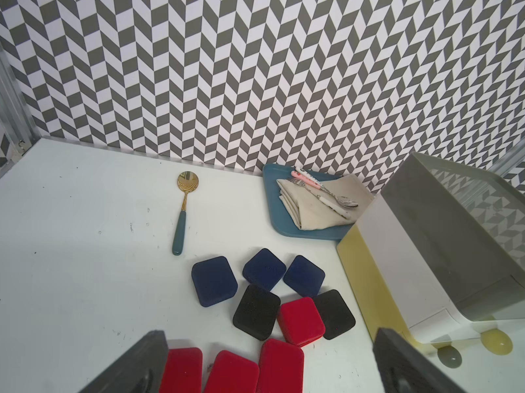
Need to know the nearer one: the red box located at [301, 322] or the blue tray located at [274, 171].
The red box
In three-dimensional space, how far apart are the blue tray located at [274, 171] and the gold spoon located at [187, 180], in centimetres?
21.3 cm
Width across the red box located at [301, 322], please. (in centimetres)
6.2 cm
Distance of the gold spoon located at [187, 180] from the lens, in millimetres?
465 mm
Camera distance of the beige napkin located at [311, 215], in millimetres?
460 mm
